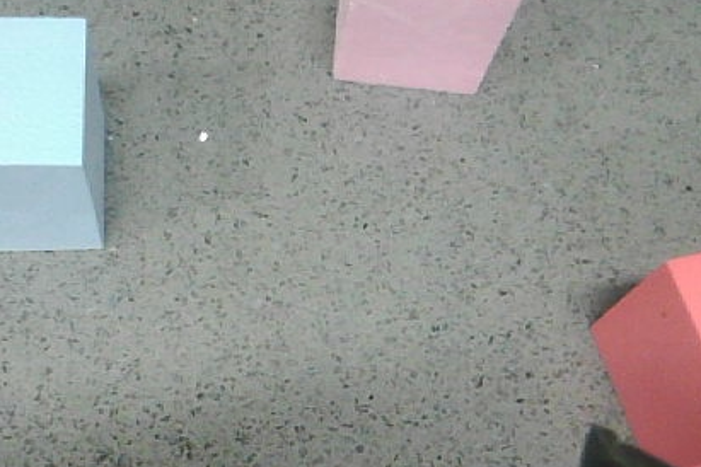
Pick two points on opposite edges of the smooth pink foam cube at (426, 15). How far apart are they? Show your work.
Real span ~ 6.6 cm
Opposite edges: (338, 15), (512, 15)
Apparent span = 512 - 338 = 174 px
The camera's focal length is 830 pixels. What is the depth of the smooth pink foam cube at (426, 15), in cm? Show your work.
Distance = focal length * real span / apparent span = 830 * 6.6 / 174 = 31.5 cm
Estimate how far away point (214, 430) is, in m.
0.297
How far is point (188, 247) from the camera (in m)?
0.325
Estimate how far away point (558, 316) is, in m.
0.324
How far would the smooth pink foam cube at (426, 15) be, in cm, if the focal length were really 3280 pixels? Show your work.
Distance = focal length * real span / apparent span = 3280 * 6.6 / 174 = 124.4 cm
